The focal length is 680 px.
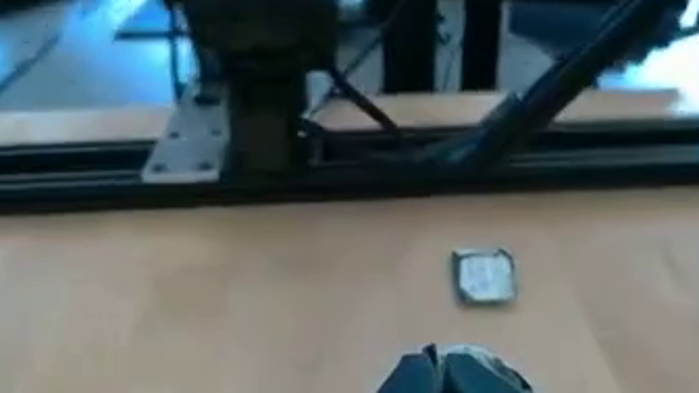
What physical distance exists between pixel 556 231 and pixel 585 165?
70 mm

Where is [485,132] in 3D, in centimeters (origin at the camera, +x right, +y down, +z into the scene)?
(9.5, -4.4, 47.1)

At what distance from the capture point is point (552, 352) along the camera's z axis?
32.7 centimetres

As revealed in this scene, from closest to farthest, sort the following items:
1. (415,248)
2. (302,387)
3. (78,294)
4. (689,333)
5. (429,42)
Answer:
(302,387) < (689,333) < (78,294) < (415,248) < (429,42)

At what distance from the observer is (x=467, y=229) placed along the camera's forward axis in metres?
0.428

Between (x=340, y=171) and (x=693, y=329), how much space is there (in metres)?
0.239

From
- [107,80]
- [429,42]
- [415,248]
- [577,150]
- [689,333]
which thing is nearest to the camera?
[689,333]

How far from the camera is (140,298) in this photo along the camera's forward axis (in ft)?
1.227

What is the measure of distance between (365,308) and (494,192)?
6.14 inches

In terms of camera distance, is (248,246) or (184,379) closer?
(184,379)

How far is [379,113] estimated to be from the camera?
0.517 meters

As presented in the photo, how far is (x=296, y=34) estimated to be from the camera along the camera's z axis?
0.420 meters

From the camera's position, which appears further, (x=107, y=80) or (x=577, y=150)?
(x=107, y=80)

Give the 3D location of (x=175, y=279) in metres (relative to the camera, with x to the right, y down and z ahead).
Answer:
(-0.100, 0.048, 0.389)

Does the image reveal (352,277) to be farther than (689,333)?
Yes

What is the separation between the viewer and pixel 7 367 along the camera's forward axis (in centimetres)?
32.8

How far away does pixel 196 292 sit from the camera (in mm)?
378

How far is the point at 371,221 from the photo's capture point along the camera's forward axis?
44.0cm

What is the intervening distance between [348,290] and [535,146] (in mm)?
205

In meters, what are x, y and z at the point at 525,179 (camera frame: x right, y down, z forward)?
(0.122, -0.011, 0.468)

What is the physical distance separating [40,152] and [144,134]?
0.077 m

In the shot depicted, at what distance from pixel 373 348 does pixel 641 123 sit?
0.313m

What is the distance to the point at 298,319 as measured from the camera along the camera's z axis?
1.166 ft
